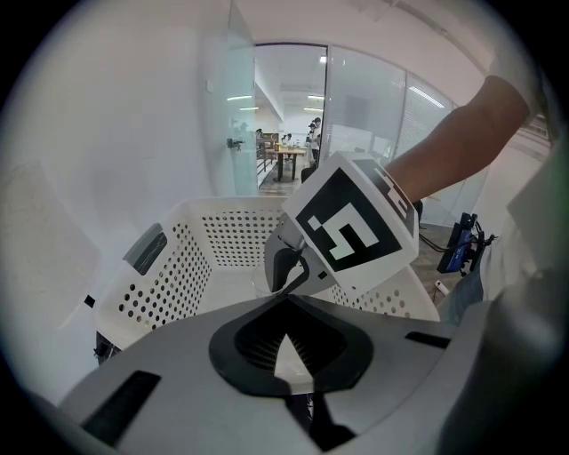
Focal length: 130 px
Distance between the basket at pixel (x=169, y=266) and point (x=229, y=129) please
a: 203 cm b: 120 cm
b: 120 cm
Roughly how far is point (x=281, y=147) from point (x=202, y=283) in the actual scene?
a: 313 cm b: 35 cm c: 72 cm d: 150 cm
a: 313 cm
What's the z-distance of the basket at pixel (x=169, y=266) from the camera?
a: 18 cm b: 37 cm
a: 18 cm
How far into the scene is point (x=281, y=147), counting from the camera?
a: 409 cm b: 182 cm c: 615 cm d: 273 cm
d: 273 cm
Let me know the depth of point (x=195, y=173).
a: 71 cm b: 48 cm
a: 71 cm
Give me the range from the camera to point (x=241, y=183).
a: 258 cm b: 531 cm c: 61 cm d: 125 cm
d: 125 cm
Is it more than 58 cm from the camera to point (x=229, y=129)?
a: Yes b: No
a: Yes
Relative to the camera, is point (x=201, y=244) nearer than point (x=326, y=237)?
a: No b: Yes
a: No
